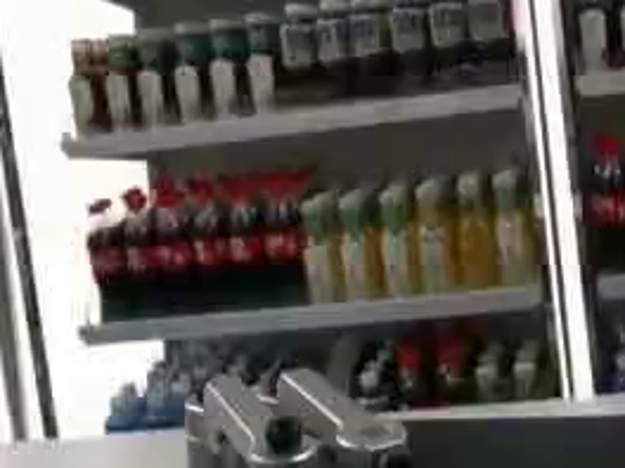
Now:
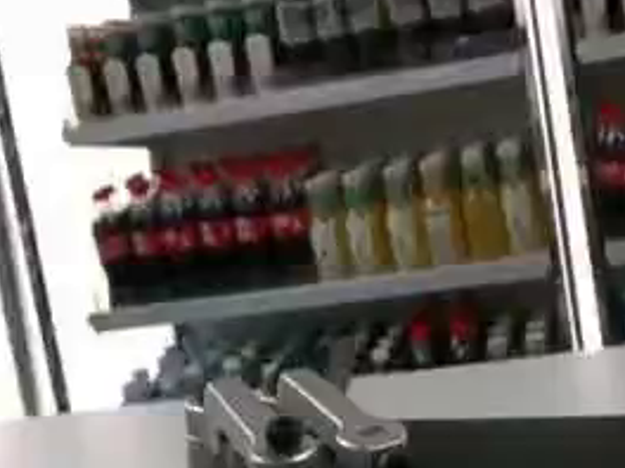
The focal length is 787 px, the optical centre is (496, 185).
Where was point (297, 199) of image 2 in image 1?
[292, 220]
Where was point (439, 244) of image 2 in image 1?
[431, 271]
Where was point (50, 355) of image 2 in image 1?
[39, 367]
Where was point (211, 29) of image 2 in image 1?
[215, 48]
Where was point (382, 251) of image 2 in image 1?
[375, 276]
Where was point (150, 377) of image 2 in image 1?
[138, 391]
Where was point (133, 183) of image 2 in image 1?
[130, 197]
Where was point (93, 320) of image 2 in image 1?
[84, 333]
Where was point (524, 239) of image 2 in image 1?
[516, 270]
